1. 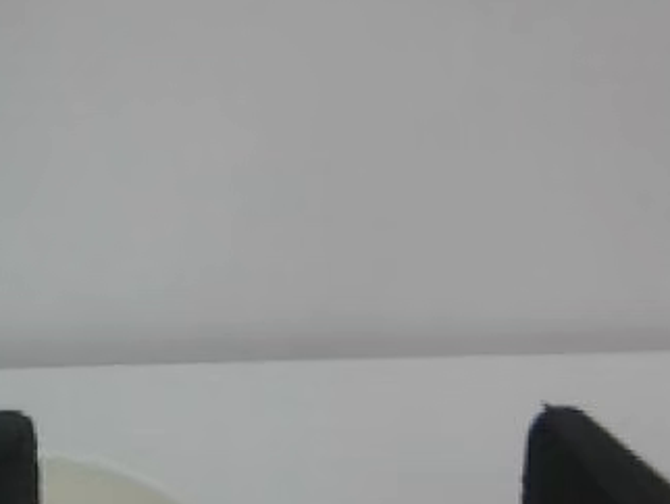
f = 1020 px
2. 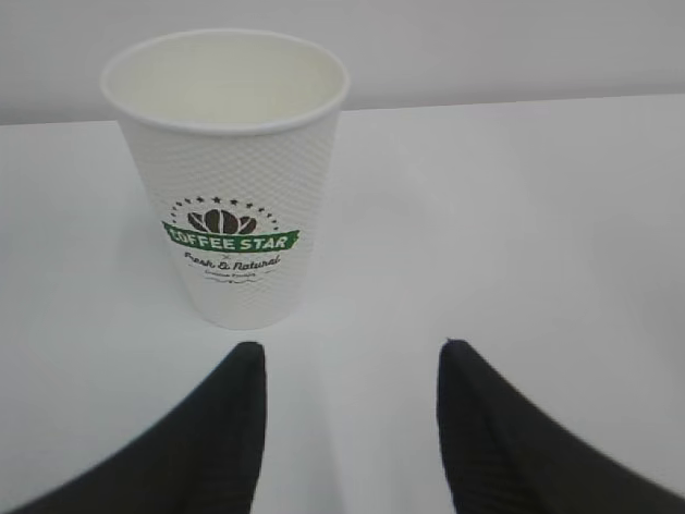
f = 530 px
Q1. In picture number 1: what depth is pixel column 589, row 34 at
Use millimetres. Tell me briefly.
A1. Maybe 486 millimetres.

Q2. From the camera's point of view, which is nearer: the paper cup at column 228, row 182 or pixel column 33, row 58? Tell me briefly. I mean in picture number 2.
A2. The paper cup at column 228, row 182 is the nearer one.

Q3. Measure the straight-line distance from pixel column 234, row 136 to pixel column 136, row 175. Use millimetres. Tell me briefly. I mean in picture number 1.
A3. Around 48 millimetres, point to point.

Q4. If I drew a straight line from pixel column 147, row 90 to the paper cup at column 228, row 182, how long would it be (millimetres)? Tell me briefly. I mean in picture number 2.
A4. Around 61 millimetres.

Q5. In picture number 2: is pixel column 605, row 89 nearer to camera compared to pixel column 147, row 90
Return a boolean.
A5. False

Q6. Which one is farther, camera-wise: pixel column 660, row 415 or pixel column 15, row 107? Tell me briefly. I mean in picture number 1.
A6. It would be pixel column 660, row 415.

